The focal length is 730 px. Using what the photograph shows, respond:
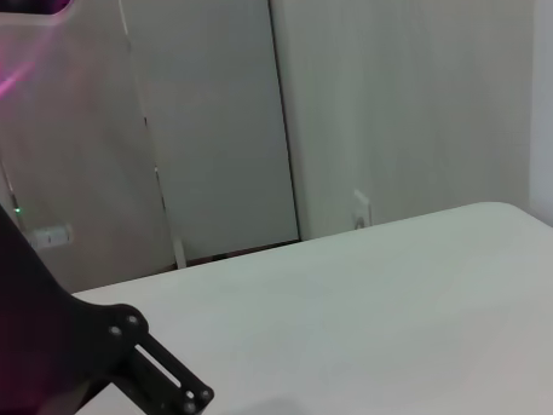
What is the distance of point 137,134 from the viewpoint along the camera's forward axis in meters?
2.159

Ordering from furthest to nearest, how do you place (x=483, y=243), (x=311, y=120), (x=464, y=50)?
(x=311, y=120)
(x=464, y=50)
(x=483, y=243)

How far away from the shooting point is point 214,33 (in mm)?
2071

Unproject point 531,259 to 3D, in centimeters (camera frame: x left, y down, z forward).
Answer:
(-22.2, 4.5, 62.9)

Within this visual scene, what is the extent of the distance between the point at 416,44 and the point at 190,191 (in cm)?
115.8

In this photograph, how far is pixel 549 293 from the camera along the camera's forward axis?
576 mm

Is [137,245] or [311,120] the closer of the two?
[311,120]

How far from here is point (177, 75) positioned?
6.906ft

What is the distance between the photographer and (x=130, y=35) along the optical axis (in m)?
2.033

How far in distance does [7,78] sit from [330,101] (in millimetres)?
886

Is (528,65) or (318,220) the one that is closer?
(528,65)

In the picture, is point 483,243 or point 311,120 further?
point 311,120

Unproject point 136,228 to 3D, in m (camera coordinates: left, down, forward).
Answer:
(0.430, 0.064, 2.280)

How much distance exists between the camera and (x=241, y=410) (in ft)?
1.595

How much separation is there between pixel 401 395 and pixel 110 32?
173.6cm

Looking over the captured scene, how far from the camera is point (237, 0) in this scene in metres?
2.041

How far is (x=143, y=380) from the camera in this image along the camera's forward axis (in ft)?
1.005

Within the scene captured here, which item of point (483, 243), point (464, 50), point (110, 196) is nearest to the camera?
point (483, 243)

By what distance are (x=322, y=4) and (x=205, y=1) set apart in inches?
19.21

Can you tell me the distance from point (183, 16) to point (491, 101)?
1.195m

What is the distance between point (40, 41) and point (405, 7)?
1.124 m

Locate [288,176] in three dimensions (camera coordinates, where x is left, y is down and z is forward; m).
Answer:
(-0.038, -0.099, 2.293)

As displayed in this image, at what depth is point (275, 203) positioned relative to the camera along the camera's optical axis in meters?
2.330
